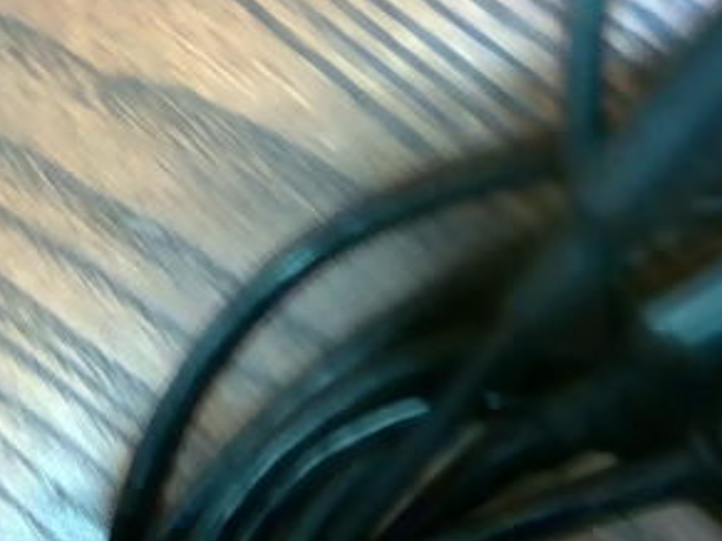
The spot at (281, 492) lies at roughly 96 millimeters from the camera.
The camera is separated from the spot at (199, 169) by 103 millimeters.
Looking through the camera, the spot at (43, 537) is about 109 millimeters away.
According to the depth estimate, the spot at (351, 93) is 99 millimeters from the camera.
